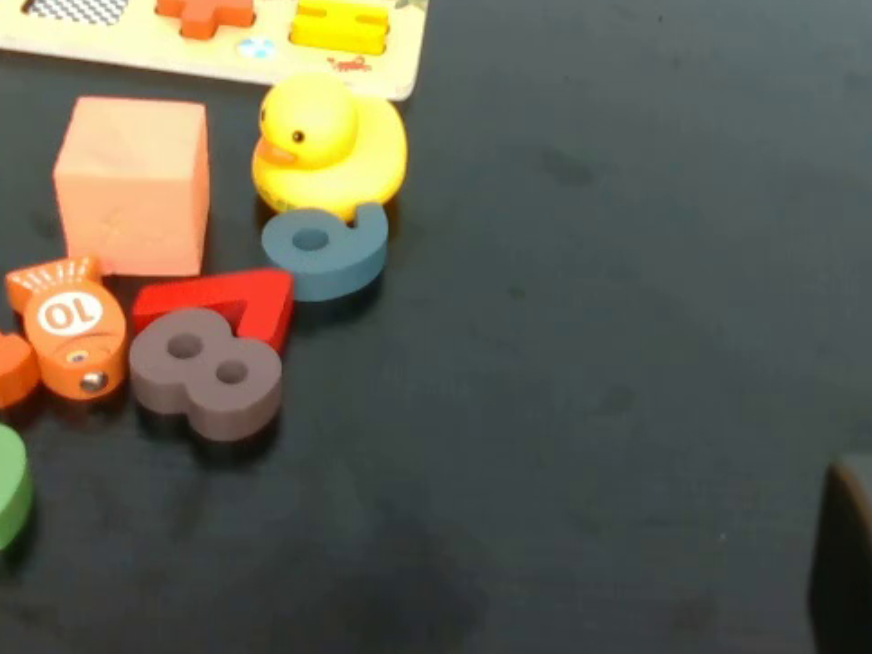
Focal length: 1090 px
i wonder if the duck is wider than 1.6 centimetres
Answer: Yes.
